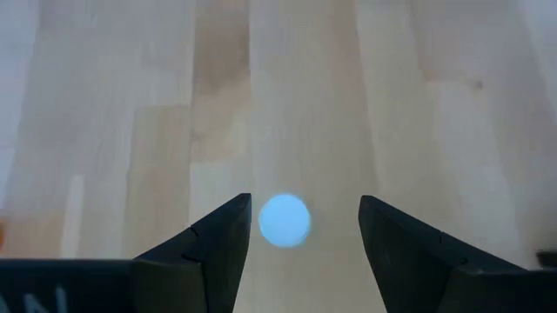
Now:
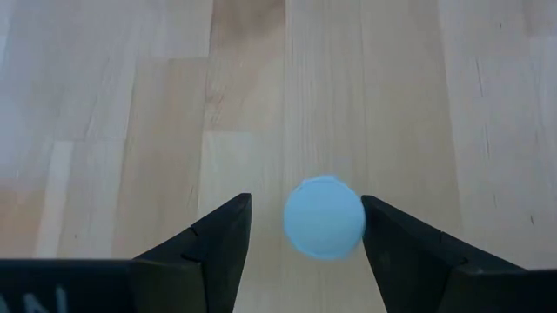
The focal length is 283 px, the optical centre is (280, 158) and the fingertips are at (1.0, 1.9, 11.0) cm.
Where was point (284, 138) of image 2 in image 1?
[252, 165]
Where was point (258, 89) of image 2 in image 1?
[231, 128]
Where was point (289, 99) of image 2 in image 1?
[254, 135]
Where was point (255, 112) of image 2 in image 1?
[229, 146]
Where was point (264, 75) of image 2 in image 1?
[235, 117]
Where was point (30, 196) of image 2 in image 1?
[52, 220]
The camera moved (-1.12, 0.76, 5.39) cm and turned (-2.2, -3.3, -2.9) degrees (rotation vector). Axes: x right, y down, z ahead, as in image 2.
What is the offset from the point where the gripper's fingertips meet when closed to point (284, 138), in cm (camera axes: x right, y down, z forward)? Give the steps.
Same point in image 1: (252, 165)
Lens distortion: small
With the camera's turn undone = (252, 165) rotated by (2.2, 3.3, 2.9) degrees = (268, 153)
Parallax in x = 268 - 284 = -16 px
Pixels from centre = 268 - 280 = -12 px
Depth = (focal length · move right - pixels from centre · move ahead) / parallax = (283 · (-1.12) - (-12) · 5.39) / (-16) = (-316.96 - (-64.68)) / (-16) = -252.28 / (-16) = 15.8 cm
Right of the camera = (x - centre x) · depth / focal length = (284 - 280) · 15.8 / 283 = 0.2 cm
Down from the camera = (y - centre y) · depth / focal length = (138 - 158) · 15.8 / 283 = -1.1 cm
From the fingertips = (right, down, depth) - fingertips = (0.2, -1.1, 15.8) - (1.0, 1.9, 11.0) = (-0.8, -3.0, 4.8) cm
Would the fingertips close on that exact spot? no
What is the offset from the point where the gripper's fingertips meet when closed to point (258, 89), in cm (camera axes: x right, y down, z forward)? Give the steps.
Same point in image 1: (231, 128)
Lens distortion: small
With the camera's turn undone = (231, 128) rotated by (2.2, 3.3, 2.9) degrees = (249, 115)
Parallax in y = 115 - 89 = 26 px
Pixels from centre = 115 - 158 = -43 px
Depth = (focal length · move down - pixels from centre · move ahead) / parallax = (283 · 0.76 - (-43) · 5.39) / 26 = (215.08 - (-231.77)) / 26 = 446.85 / 26 = 17.2 cm
Right of the camera = (x - centre x) · depth / focal length = (258 - 280) · 17.2 / 283 = -1.3 cm
Down from the camera = (y - centre y) · depth / focal length = (89 - 158) · 17.2 / 283 = -4.2 cm
From the fingertips = (right, down, depth) - fingertips = (-1.3, -4.2, 17.2) - (1.0, 1.9, 11.0) = (-2.3, -6.1, 6.2) cm
Would the fingertips close on that exact spot? no
